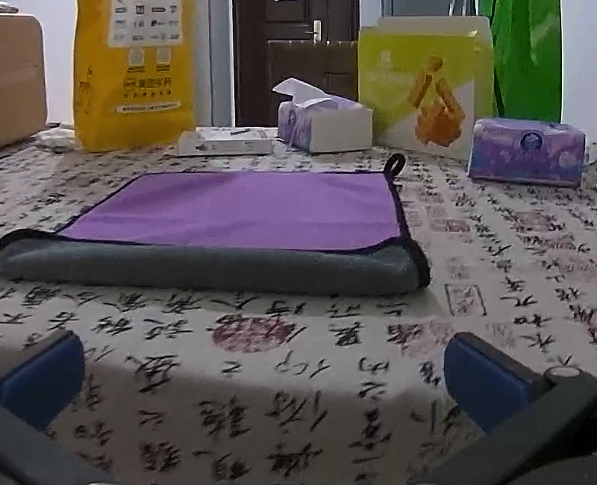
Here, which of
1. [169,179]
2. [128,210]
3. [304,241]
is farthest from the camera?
[169,179]

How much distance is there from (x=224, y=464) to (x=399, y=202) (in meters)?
0.332

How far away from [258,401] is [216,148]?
1.830 ft

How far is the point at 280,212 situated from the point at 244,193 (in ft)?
0.241

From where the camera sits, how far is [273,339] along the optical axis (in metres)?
0.292

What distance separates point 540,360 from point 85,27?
2.597 feet

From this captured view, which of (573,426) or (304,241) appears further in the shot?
(304,241)

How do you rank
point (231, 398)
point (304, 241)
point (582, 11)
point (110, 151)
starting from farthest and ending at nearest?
point (582, 11) > point (110, 151) > point (304, 241) > point (231, 398)

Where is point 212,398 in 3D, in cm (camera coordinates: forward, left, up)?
(25.4, 4.0, -7.4)

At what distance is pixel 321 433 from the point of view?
0.812 ft

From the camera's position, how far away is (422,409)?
0.241 m

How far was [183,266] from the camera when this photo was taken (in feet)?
1.143

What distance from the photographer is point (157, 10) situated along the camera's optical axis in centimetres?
75.8

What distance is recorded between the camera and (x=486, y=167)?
612mm

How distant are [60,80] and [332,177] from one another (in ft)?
9.784

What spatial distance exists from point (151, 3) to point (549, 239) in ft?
2.084

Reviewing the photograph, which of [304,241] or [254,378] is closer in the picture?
[254,378]

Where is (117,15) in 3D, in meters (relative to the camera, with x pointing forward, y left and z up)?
(0.731, 0.263, 0.330)

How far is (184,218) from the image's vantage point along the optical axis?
1.543ft

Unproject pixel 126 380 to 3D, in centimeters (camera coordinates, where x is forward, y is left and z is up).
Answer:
(25.9, 8.4, -6.9)

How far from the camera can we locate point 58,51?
9.776 ft

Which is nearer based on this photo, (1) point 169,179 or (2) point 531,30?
(1) point 169,179

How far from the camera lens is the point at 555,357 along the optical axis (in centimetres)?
26.5
